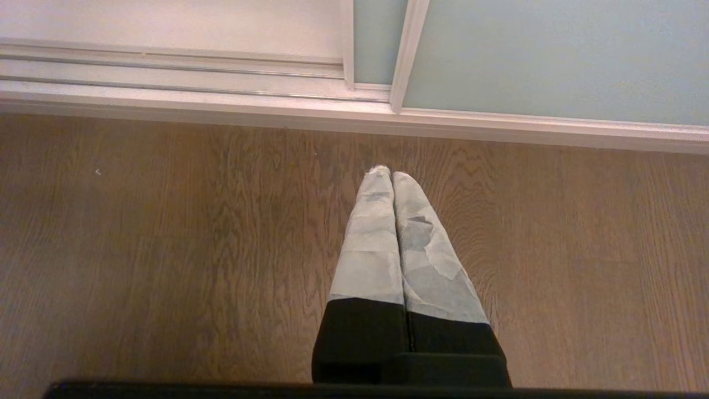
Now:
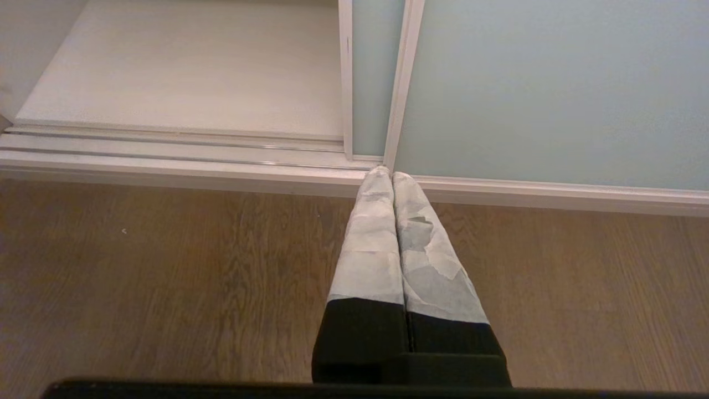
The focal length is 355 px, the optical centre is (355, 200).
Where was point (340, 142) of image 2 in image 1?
[339, 65]
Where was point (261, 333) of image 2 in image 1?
[256, 283]
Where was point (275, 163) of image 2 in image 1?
[262, 92]
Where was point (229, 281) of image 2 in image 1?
[219, 228]
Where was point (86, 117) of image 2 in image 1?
[28, 32]
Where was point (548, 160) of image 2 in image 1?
[592, 94]
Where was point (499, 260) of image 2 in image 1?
[516, 205]
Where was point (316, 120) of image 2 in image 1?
[310, 37]
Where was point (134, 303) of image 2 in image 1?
[119, 252]
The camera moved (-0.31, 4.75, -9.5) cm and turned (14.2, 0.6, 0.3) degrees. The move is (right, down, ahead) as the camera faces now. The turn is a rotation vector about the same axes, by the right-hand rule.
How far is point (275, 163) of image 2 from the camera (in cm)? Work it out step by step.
Match in image 1: (262, 92)
Lens distortion: small
With the camera's turn undone = (262, 92) rotated by (-14.2, -0.6, -0.3) degrees = (262, 183)
Parallax in y = 183 - 163 = 20 px
Pixels from centre = 183 - 200 = -17 px
Depth = (focal length × move down - pixels from centre × move ahead) / parallax = (355 × 4.75 - (-17) × (-9.5)) / 20 = (1686.25 - 161.5) / 20 = 1524.75 / 20 = 76.2 cm
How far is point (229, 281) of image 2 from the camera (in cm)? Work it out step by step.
Match in image 1: (219, 228)
Lens distortion: small
With the camera's turn undone = (219, 228) rotated by (-14.2, -0.6, -0.3) degrees = (208, 321)
Parallax in y = 321 - 281 = 40 px
Pixels from centre = 321 - 200 = 121 px
Depth = (focal length × move down - pixels from centre × move ahead) / parallax = (355 × 4.75 - 121 × (-9.5)) / 40 = (1686.25 - (-1149.5)) / 40 = 2835.75 / 40 = 70.9 cm
